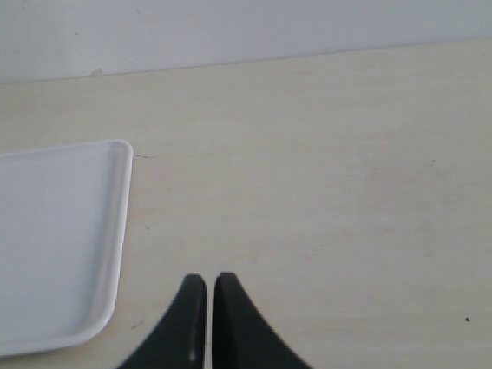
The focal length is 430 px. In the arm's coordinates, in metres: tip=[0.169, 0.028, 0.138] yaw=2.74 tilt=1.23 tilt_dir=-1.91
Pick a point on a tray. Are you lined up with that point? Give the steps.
Tray: at (24, 244)
Where the gripper would land if it went straight down: below the image
Offset right in the image ≈ -0.190 m
Offset up in the image ≈ 0.192 m
Image right, in the arm's axes = (cos(yaw), sin(yaw)) = (cos(2.74), sin(2.74)) = (-0.920, 0.391)
Image up, in the arm's axes = (-sin(yaw), cos(yaw)) = (-0.391, -0.920)
Move = offset right × image right + offset up × image up = -0.190 × (-0.920, 0.391) + 0.192 × (-0.391, -0.920) = (0.100, -0.251) m
Goal = tip + move = (0.169, 0.028) + (0.100, -0.251) = (0.269, -0.223) m
Length of the move = √(0.100² + (-0.251)²) = 0.270 m
Lined up (within 0.02 m)? 0.270 ≥ 0.02, so no
